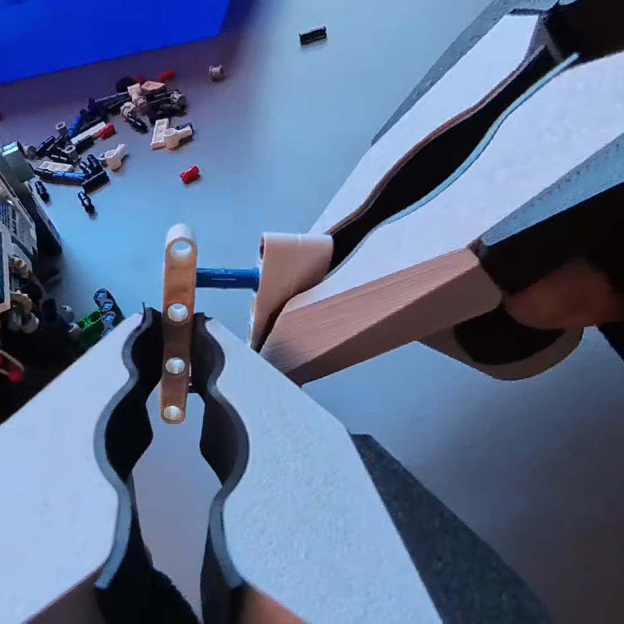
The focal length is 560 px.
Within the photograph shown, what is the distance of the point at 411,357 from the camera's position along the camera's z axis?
0.694 feet

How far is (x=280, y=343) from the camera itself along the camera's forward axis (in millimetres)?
137

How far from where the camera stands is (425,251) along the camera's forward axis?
0.118m

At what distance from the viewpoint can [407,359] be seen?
21.1 centimetres

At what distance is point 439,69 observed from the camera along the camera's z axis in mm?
161

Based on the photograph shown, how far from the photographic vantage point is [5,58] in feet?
1.333

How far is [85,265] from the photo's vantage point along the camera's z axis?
270 millimetres

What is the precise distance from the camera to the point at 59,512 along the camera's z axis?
71 mm
